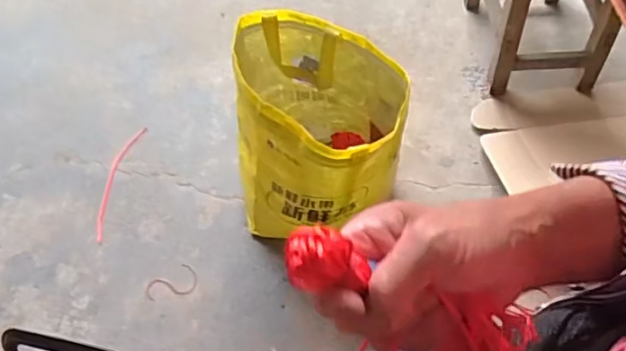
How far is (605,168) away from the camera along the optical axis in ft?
1.117

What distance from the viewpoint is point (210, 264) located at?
0.874 meters

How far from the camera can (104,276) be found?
880mm

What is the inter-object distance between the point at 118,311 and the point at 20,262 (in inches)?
7.46

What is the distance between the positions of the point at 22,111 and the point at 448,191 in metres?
0.782

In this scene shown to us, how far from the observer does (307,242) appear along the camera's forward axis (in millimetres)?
291

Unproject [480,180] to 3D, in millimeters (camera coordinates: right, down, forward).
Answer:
(271, 9, 929)

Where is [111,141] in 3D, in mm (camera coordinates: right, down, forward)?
(-351, -59, 1015)

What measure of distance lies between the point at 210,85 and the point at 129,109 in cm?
15.0

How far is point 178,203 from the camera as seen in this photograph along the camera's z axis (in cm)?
94.0

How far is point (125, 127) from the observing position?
103.0 cm

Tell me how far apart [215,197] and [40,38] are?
22.11 inches

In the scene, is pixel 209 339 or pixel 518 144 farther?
pixel 518 144

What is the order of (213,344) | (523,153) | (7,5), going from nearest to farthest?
(213,344), (523,153), (7,5)

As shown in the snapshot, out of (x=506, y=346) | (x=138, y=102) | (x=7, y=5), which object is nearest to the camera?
(x=506, y=346)

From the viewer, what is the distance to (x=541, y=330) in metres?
0.396

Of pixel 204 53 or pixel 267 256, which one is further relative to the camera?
pixel 204 53

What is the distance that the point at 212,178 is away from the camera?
3.144 ft

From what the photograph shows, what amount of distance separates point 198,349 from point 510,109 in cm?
65.5

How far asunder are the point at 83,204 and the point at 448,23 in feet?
2.462

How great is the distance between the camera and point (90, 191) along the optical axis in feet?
3.151

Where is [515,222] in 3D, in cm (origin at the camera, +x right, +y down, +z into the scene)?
(10.9, 2.5, 30.8)
